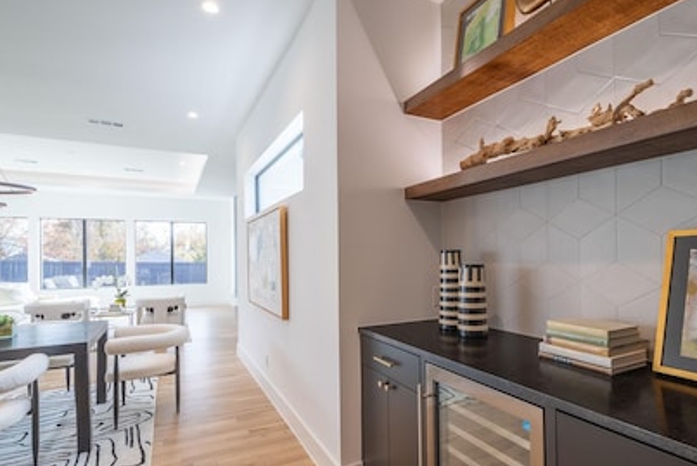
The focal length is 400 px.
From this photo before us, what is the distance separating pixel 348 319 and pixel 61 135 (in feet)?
16.8

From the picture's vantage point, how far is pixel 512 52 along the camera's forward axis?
1618 mm

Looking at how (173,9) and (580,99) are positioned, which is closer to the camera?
(580,99)

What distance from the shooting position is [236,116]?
4.48 metres

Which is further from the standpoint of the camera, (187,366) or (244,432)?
(187,366)

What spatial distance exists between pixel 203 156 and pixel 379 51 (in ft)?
16.4

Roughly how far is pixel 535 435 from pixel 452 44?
2.13 metres

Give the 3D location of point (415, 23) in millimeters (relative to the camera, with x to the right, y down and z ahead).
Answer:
(413, -1231, 2396)

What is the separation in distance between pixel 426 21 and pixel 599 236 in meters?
1.67

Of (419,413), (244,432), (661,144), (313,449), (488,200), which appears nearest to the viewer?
(661,144)

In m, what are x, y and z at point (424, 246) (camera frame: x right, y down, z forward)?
(0.46, 0.09, 2.28)

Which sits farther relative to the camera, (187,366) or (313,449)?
(187,366)

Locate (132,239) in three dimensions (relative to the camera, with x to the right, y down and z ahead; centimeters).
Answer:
(-511, 20, 983)

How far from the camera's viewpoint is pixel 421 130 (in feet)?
7.67

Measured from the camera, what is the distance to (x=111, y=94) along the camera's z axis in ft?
13.0

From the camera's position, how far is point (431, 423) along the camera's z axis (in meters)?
1.52

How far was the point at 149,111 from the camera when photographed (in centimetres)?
439

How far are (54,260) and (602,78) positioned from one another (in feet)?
35.9

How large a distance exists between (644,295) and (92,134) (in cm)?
596

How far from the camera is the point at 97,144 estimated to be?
598 cm

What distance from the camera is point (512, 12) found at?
70.6 inches

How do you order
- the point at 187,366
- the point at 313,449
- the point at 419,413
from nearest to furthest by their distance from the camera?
1. the point at 419,413
2. the point at 313,449
3. the point at 187,366

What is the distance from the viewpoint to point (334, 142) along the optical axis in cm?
212
